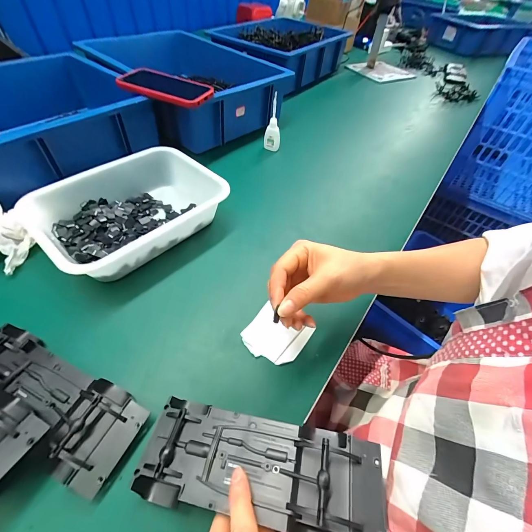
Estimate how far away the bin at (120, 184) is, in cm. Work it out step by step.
Edges: (41, 249), (224, 179)
Real size ≈ 29.6 cm
Size in the image = √((224 - 41)² + (249 - 179)²) = 196 px
Focal length ≈ 270 px
Depth = focal length × real size / size in the image = 270 × 29.6 / 196 = 40.8 cm
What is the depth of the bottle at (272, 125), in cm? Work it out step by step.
Edges: (275, 91), (274, 151)
Real size ≈ 13.2 cm
Size in the image = √((275 - 274)² + (151 - 91)²) = 60 px
Depth = focal length × real size / size in the image = 270 × 13.2 / 60 = 59.4 cm
